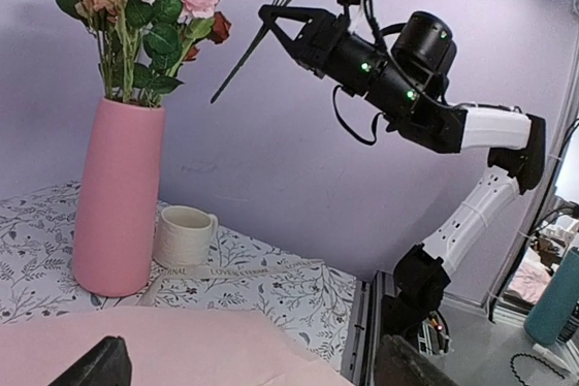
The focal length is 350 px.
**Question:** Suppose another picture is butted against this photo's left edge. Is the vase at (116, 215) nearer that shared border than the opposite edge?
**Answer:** Yes

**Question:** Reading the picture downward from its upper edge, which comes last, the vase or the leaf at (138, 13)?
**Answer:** The vase

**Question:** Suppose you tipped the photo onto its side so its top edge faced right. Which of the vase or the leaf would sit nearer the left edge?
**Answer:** The vase

